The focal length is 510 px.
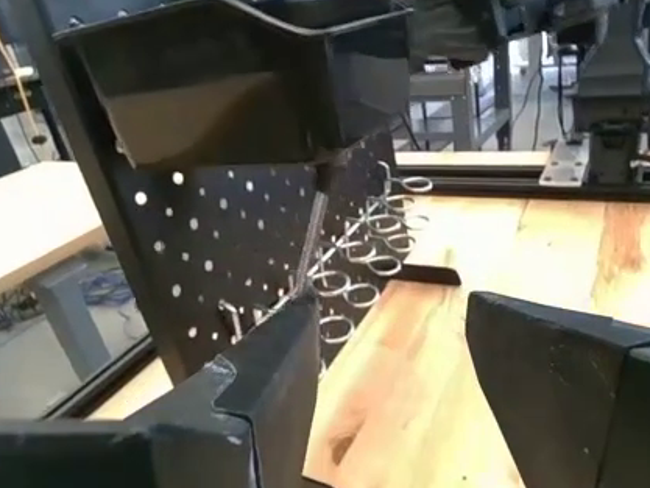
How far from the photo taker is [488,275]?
0.513 metres

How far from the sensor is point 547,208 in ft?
2.031

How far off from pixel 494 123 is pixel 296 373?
254.9cm

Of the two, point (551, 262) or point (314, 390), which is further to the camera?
point (551, 262)

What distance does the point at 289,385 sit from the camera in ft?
0.248

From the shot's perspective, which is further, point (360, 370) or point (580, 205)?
point (580, 205)

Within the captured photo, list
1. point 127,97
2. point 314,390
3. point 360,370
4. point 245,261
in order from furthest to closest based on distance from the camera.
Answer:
point 360,370, point 245,261, point 127,97, point 314,390

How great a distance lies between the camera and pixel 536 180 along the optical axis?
657mm

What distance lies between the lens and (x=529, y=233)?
573 millimetres

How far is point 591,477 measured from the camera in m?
0.062

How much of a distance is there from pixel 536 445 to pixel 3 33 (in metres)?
3.008

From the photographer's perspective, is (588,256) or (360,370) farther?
(588,256)

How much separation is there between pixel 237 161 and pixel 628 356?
13.7 cm

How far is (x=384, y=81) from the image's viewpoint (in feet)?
0.566

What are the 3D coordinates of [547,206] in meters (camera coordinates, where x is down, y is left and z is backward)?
(-0.047, -0.282, -0.623)

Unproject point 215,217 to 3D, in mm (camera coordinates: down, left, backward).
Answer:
(-14, 59, -276)

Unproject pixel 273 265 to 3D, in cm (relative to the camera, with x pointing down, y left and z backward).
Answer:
(1.4, 3.2, -32.2)

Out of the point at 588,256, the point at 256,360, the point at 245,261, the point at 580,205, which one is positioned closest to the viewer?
the point at 256,360

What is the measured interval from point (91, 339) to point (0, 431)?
158.1 centimetres

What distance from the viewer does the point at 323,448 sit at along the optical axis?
1.182ft

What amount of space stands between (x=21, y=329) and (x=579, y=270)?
2797 millimetres

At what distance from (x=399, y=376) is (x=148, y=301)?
0.233m

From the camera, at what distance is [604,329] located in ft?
0.221
